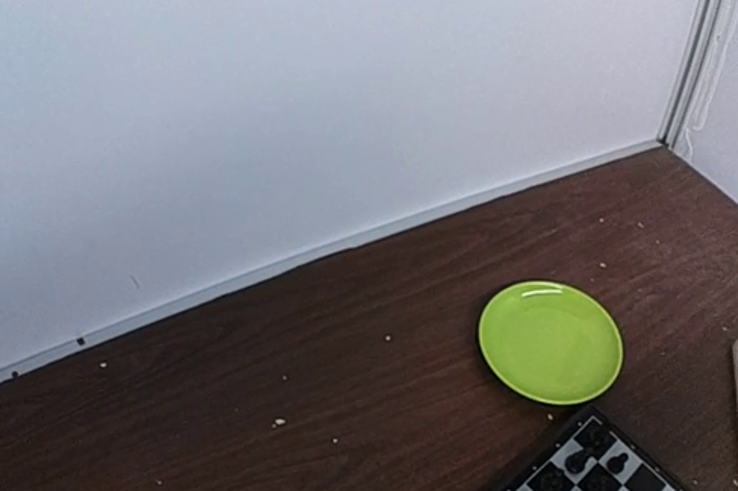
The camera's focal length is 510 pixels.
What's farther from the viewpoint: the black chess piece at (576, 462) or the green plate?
The green plate

